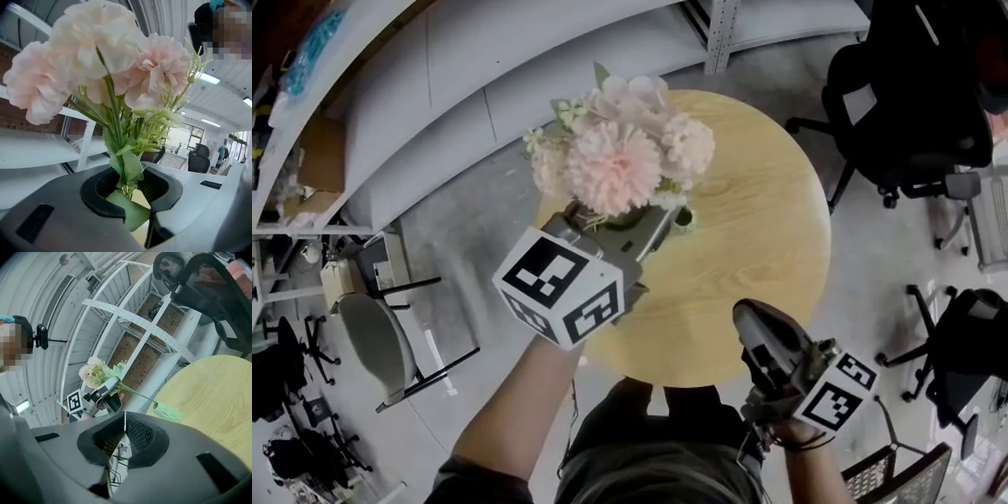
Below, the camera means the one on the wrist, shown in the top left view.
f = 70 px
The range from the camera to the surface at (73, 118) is 110 centimetres.
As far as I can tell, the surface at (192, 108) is 256 centimetres from the camera.
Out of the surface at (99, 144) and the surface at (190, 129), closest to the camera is the surface at (99, 144).
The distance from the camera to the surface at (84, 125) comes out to 135 centimetres.
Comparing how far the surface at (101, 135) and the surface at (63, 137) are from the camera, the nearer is the surface at (63, 137).
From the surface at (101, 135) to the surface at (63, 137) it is 90 centimetres.
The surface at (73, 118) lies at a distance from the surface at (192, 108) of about 410 centimetres.
